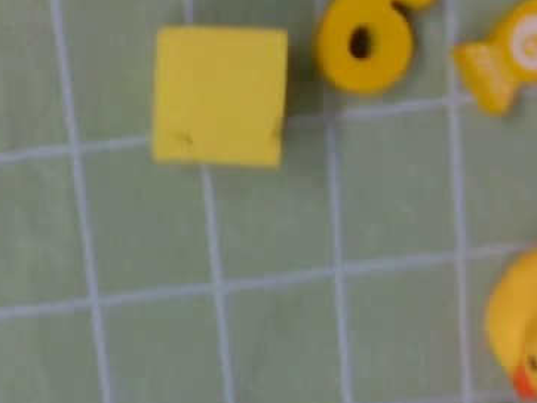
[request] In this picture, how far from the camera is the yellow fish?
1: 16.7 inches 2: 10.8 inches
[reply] 2
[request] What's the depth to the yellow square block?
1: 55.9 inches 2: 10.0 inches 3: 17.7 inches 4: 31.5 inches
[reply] 2
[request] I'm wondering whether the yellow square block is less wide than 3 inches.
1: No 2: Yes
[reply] 2
